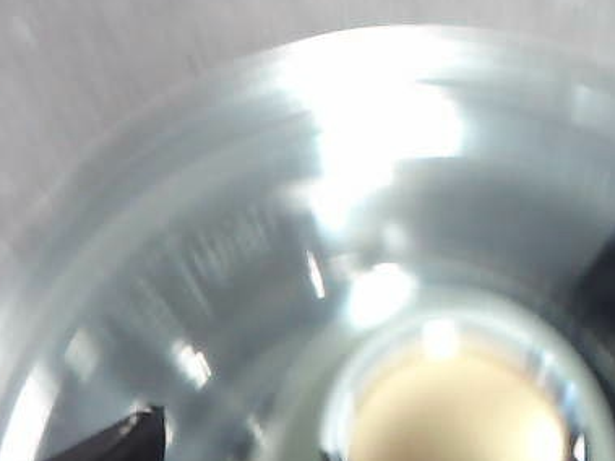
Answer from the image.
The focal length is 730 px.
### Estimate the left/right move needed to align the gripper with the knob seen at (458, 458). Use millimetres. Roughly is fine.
For the knob seen at (458, 458): 10 millimetres right.

